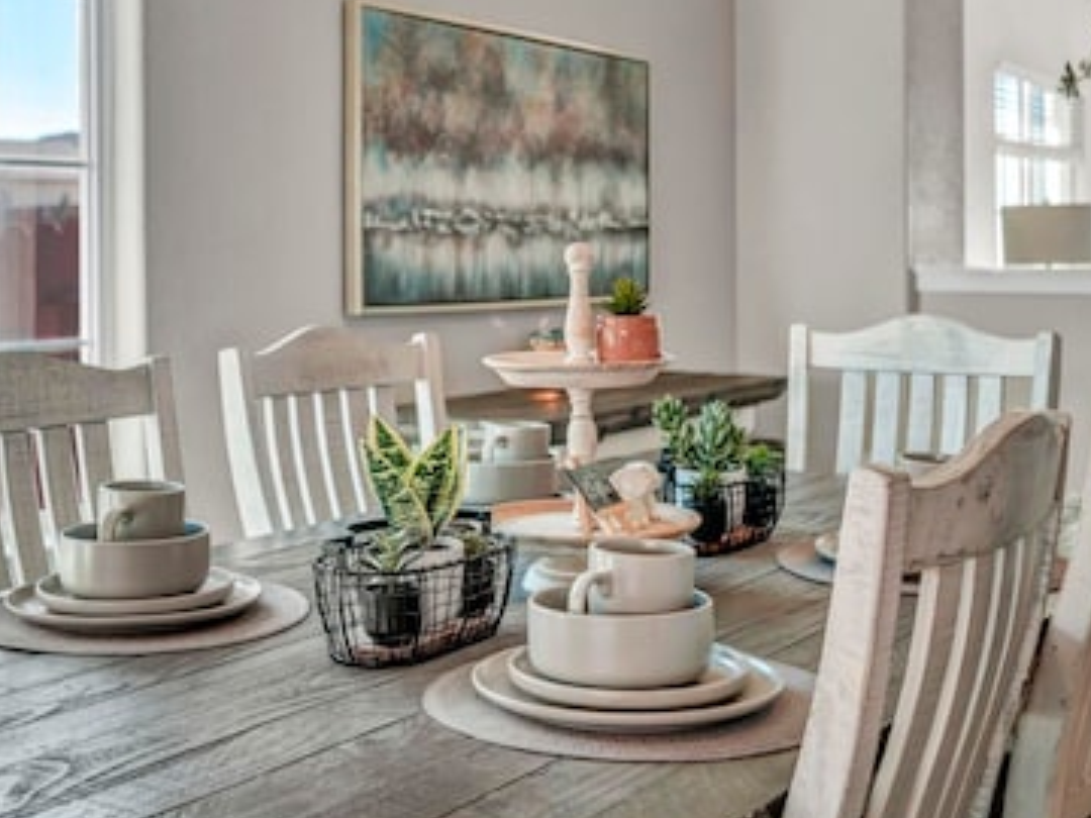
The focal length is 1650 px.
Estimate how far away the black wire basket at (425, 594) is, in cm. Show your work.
Edges: (312, 594), (511, 594)
Physical size ≈ 18.8 cm
Apparent size = 511 - 312 = 199 px
Depth = focal length · physical size / apparent size = 1650 · 18.8 / 199 = 155.9 cm
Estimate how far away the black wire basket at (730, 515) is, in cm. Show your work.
Edges: (663, 495), (785, 495)
Physical size ≈ 15.5 cm
Apparent size = 785 - 663 = 122 px
Depth = focal length · physical size / apparent size = 1650 · 15.5 / 122 = 209.6 cm
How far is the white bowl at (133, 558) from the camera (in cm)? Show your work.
Edges: (55, 561), (210, 561)
Physical size ≈ 16.1 cm
Apparent size = 210 - 55 = 155 px
Depth = focal length · physical size / apparent size = 1650 · 16.1 / 155 = 171.4 cm
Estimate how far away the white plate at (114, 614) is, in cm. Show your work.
Edges: (7, 611), (260, 598)
Physical size ≈ 25.6 cm
Apparent size = √((260 - 7)² + (611 - 598)²) = 253 px
Depth = focal length · physical size / apparent size = 1650 · 25.6 / 253 = 167.0 cm
